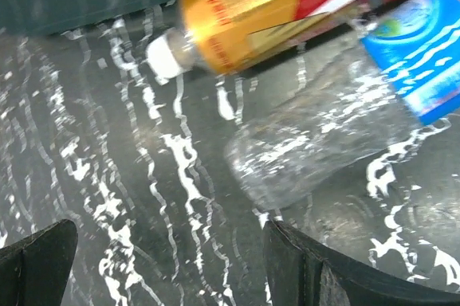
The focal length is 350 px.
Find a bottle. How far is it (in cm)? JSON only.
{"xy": [356, 111], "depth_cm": 18.3}
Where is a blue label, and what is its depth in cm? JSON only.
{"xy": [431, 48], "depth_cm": 15.9}
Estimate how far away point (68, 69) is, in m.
0.35
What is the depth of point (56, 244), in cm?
12.7
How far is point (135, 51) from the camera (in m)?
0.31
